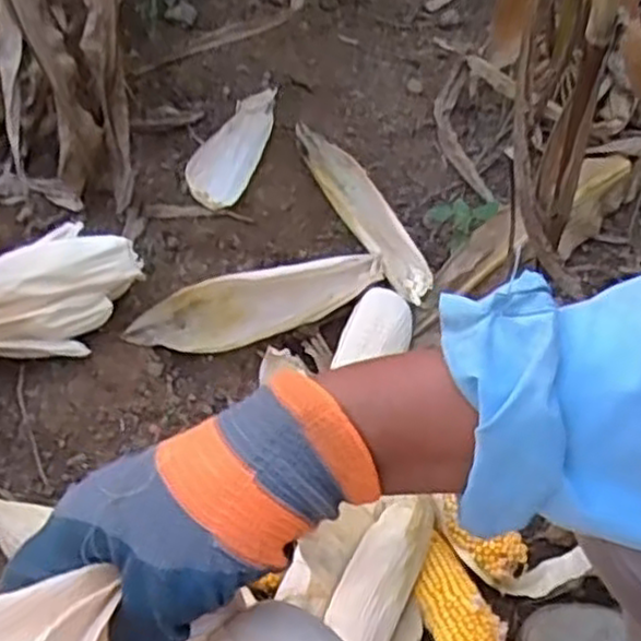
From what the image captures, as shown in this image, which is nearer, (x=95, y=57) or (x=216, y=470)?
(x=216, y=470)

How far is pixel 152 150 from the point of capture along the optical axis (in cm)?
94.8

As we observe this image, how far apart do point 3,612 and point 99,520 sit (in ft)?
0.141

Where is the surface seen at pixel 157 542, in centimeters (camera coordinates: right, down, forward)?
(-5.3, 7.3, 25.9)

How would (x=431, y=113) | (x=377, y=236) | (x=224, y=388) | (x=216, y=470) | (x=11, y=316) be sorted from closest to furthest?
1. (x=216, y=470)
2. (x=11, y=316)
3. (x=224, y=388)
4. (x=377, y=236)
5. (x=431, y=113)

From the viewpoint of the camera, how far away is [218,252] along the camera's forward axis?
89.7 cm

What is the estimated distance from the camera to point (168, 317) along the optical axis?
0.818m

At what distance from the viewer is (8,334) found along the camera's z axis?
757mm

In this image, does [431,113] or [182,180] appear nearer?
[182,180]

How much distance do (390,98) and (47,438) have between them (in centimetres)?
61.3

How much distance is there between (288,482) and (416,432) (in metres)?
0.047

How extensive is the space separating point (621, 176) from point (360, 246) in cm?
31.1

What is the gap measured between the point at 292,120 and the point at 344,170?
100 mm

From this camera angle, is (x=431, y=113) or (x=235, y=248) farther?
(x=431, y=113)

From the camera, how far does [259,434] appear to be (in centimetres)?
26.7

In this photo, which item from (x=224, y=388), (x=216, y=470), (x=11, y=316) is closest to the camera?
(x=216, y=470)

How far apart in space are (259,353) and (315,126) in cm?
32.0

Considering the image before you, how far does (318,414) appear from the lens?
0.266 m

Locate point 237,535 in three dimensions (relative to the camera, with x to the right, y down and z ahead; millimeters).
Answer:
(-27, 72, 259)

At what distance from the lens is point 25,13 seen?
76.6 cm

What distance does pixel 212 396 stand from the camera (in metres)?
0.824

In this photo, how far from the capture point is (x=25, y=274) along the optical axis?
29.06 inches

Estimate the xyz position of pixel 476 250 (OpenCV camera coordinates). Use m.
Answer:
(0.174, -0.077, 0.877)
